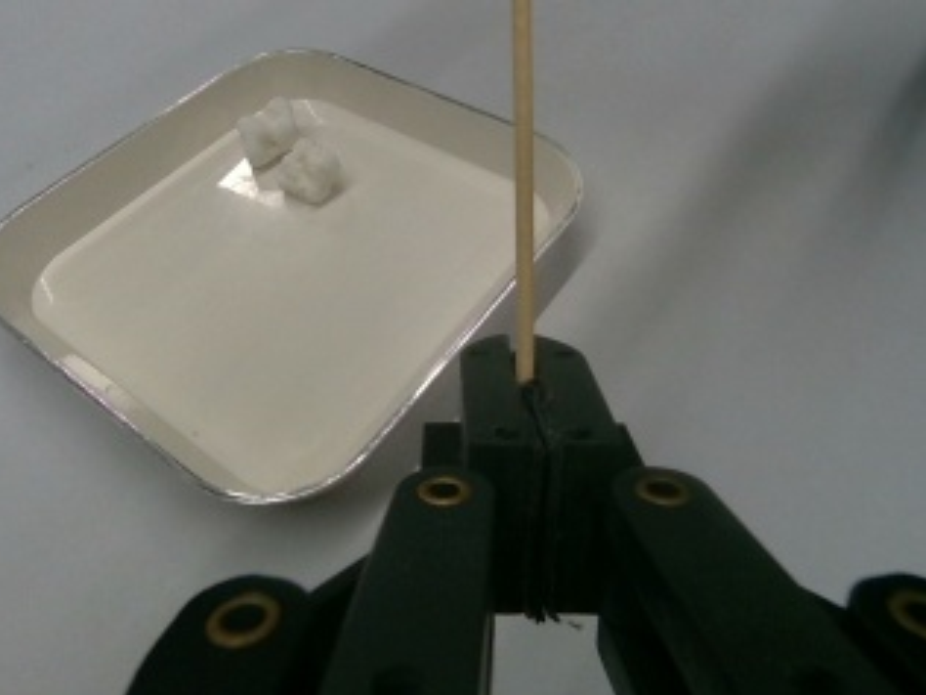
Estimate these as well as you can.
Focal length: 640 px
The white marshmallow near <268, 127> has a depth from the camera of 0.227 m.
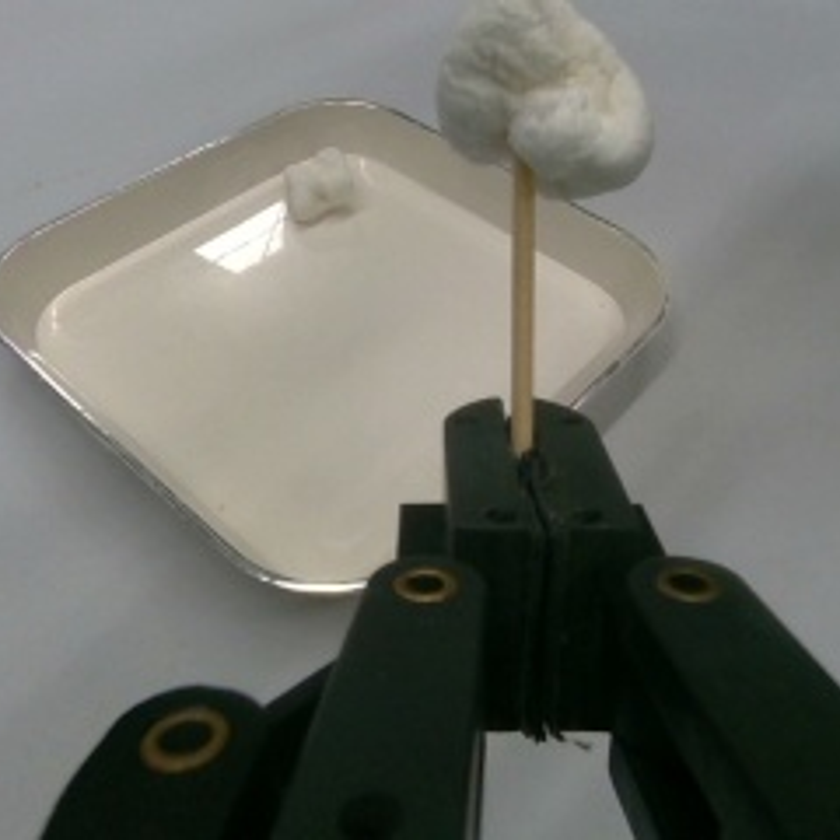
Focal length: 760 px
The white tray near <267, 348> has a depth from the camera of 0.216 m.
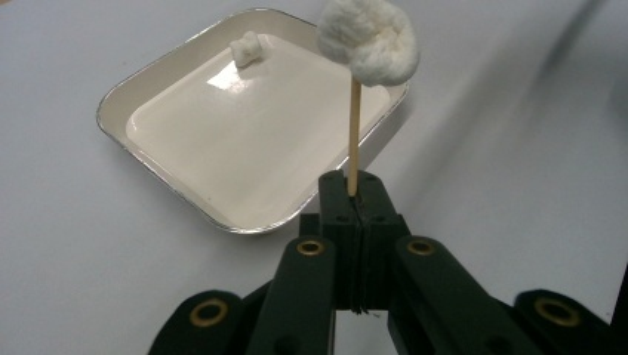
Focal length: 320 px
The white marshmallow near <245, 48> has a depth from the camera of 0.226 m.
